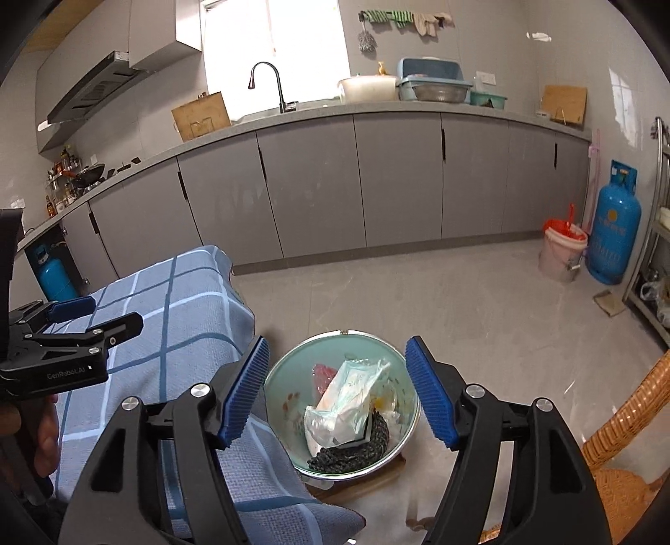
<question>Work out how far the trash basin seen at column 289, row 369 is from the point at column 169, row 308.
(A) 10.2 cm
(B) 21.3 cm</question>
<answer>B</answer>
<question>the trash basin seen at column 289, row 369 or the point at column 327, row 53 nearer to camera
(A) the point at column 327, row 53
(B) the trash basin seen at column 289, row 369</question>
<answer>B</answer>
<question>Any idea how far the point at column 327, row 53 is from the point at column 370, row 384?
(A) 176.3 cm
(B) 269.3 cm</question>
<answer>A</answer>
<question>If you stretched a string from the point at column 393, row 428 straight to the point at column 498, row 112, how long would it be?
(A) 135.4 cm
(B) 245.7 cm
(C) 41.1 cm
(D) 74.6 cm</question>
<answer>A</answer>
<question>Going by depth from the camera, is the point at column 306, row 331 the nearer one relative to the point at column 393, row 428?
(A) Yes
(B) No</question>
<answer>B</answer>
